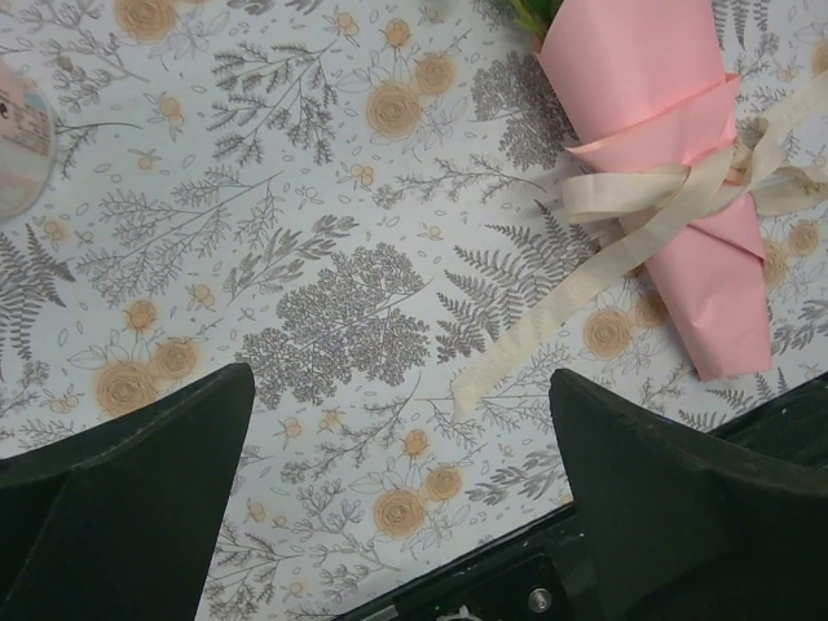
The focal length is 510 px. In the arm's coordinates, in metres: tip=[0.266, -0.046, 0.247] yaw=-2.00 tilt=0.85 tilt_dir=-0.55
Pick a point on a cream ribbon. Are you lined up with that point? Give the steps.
Cream ribbon: at (682, 194)
Where the gripper would land if it went straight down: (360, 328)
Offset right in the image: about 0.206 m
Offset up in the image: about 0.091 m
Image right, in the arm's axes = (cos(yaw), sin(yaw)) = (cos(-2.00), sin(-2.00)) = (-0.416, -0.909)
Image up, in the arm's axes = (-sin(yaw), cos(yaw)) = (0.909, -0.416)
Move = offset right * image right + offset up * image up = 0.206 * (-0.416, -0.909) + 0.091 * (0.909, -0.416) = (-0.003, -0.225) m
Target = tip + move = (0.266, -0.046) + (-0.003, -0.225) = (0.263, -0.271) m
Length of the move = sqrt((-0.003)^2 + (-0.225)^2) = 0.225 m
Lined up (within 0.02 m)? 0.225 >= 0.02, so no
